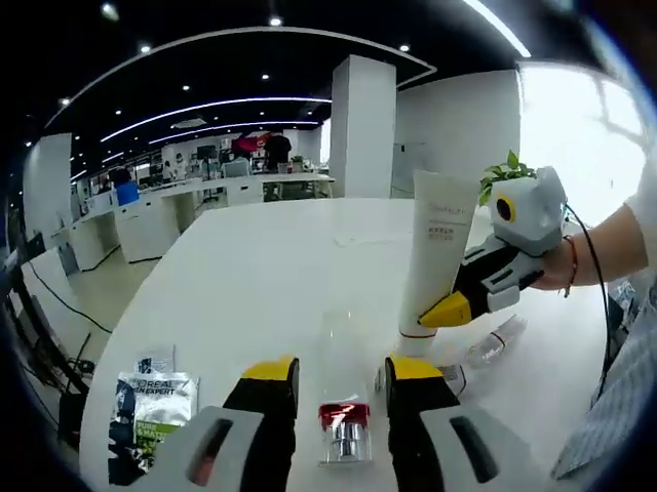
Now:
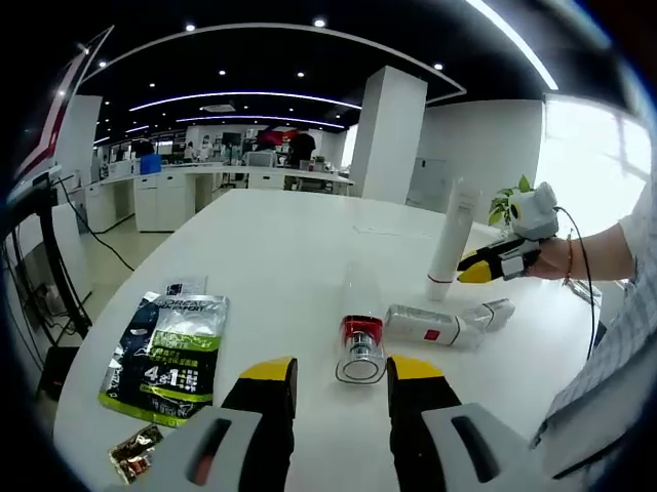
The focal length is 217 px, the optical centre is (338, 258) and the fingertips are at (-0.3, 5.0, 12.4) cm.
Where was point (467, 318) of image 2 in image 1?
[474, 359]
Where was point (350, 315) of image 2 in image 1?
[327, 404]
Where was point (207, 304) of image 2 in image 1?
[177, 385]
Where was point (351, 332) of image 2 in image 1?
[330, 423]
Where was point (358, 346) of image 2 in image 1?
[340, 441]
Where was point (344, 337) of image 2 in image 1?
[324, 426]
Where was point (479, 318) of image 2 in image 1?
[488, 353]
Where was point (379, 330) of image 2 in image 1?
[365, 413]
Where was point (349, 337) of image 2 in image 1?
[329, 428]
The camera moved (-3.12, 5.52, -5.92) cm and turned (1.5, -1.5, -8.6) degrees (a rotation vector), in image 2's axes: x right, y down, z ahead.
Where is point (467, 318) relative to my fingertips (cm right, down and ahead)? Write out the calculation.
Match in image 1: (474, 359)
Lens distortion: too large to triangulate
Depth ≈ 23.0 cm
Right of the camera ≈ 16.2 cm
Down from the camera ≈ 7.5 cm
Offset = (right, down, depth) - fingertips = (16.2, 7.5, 23.0) - (-0.3, 5.0, 12.4) = (16.5, 2.5, 10.6) cm
Is that point where the fingertips would close? no
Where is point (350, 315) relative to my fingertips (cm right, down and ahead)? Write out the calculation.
Match in image 1: (327, 404)
Lens distortion: too large to triangulate
Depth ≈ 18.8 cm
Right of the camera = (x - centre x) · depth / focal length = (350 - 338) · 18.8 / 217 = 1.0 cm
Down from the camera = (y - centre y) · depth / focal length = (315 - 258) · 18.8 / 217 = 4.9 cm
Offset = (right, down, depth) - fingertips = (1.0, 4.9, 18.8) - (-0.3, 5.0, 12.4) = (1.3, -0.1, 6.4) cm
Is that point where the fingertips would close? no
